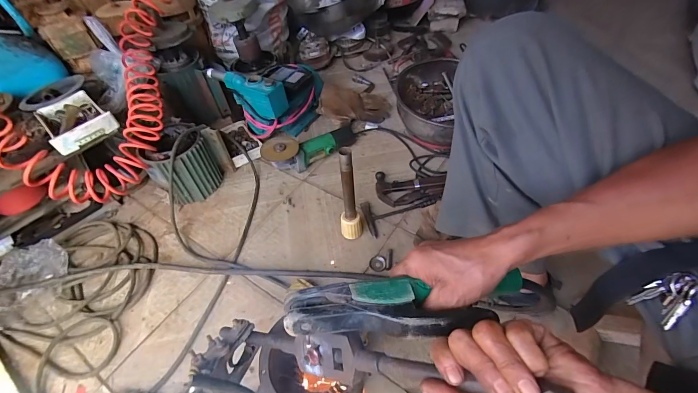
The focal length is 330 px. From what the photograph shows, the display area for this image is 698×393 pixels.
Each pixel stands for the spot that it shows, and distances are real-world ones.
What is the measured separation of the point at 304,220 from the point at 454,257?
0.543 m

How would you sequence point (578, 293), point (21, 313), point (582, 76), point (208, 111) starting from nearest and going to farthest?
1. point (582, 76)
2. point (578, 293)
3. point (21, 313)
4. point (208, 111)

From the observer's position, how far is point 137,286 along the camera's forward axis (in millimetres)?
734

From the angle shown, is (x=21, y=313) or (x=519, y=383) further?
(x=21, y=313)

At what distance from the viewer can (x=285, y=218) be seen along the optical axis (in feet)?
2.757

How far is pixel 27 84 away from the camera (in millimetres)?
891

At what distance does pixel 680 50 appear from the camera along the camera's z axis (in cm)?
122.8

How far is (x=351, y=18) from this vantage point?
47.39 inches

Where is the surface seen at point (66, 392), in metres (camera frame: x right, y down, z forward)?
(-0.517, 0.359, 0.605)

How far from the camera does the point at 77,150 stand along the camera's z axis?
0.732 metres

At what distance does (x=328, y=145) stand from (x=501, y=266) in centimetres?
67.5

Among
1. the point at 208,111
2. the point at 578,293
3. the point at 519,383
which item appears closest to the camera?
the point at 519,383

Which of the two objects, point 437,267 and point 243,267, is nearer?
point 437,267

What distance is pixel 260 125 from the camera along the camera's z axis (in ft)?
3.112

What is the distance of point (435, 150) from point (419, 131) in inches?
3.02

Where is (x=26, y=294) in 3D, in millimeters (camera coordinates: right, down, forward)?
(-713, 217, 729)

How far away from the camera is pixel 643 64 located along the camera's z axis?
48.98 inches

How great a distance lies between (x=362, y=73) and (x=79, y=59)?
91.5 cm

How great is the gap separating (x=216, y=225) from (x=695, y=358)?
847 mm

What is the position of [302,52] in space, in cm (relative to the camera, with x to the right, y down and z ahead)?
(-17.8, -55.8, 127.6)

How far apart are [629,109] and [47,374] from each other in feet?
3.283

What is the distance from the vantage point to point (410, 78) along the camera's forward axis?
3.445 feet

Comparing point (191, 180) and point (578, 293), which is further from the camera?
point (191, 180)
